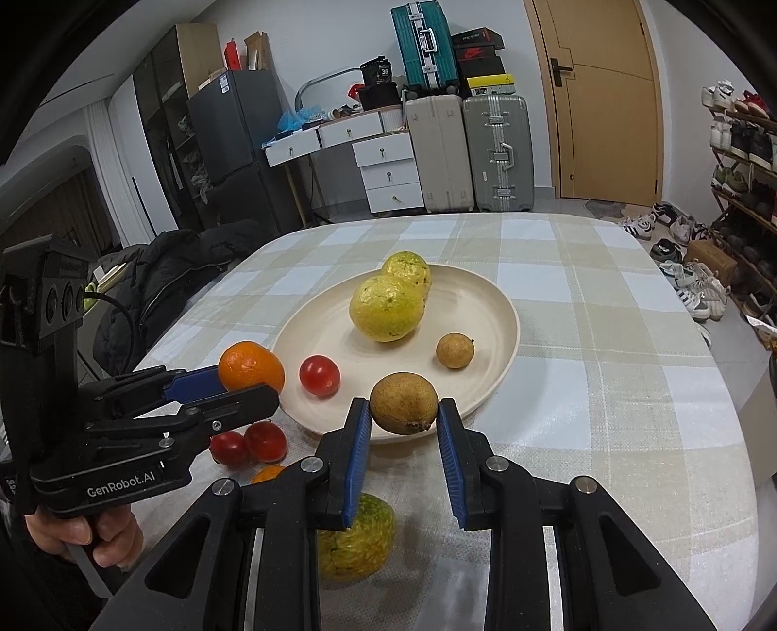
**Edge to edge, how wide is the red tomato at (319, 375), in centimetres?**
The red tomato at (319, 375): about 3.2 cm.

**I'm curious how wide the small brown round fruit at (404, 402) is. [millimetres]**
About 27 mm.

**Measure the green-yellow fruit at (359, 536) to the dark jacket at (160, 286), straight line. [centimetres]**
Straight line: 81.6 cm.

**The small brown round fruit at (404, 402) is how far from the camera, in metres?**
Close to 0.113 m.

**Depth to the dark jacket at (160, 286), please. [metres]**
Somewhere near 0.588 m.

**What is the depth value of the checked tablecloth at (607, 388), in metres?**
I'd say 0.171 m.

